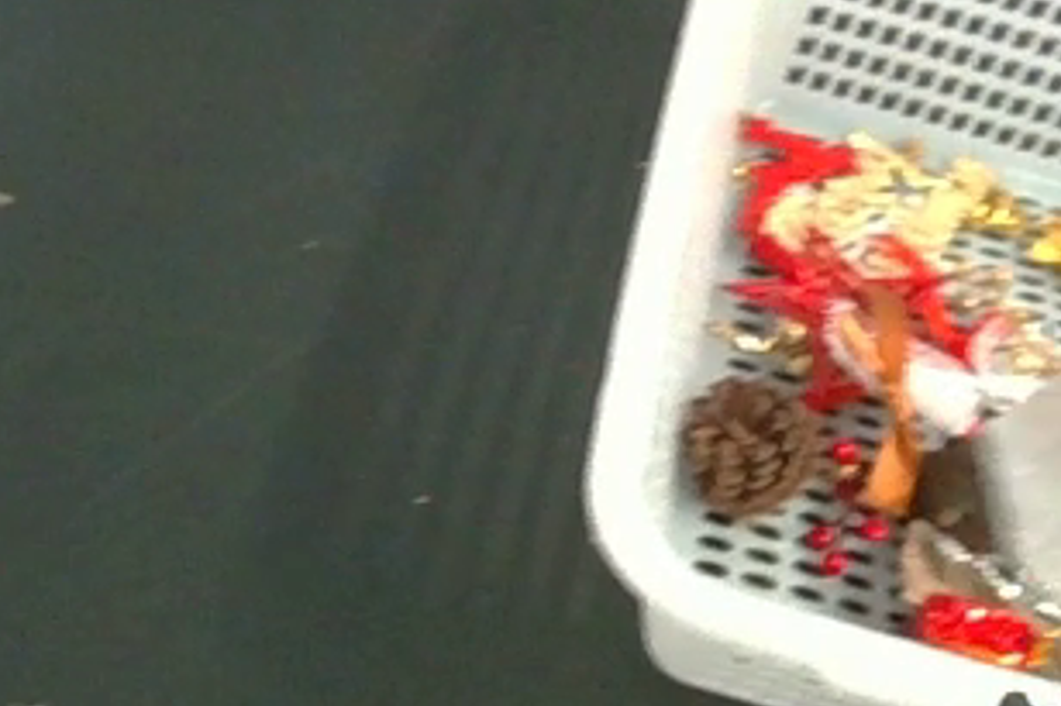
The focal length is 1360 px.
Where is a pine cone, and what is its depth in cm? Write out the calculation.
Location: (749, 435)
Edges: (750, 380), (750, 514)
Span in the image = 514 - 380 = 134 px
Physical span ≈ 4.2 cm
Depth = focal length * physical span / span in the image = 1360 * 4.2 / 134 = 42.6 cm
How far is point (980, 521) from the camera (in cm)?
43.2
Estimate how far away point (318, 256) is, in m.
0.491
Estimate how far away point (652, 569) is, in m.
0.313
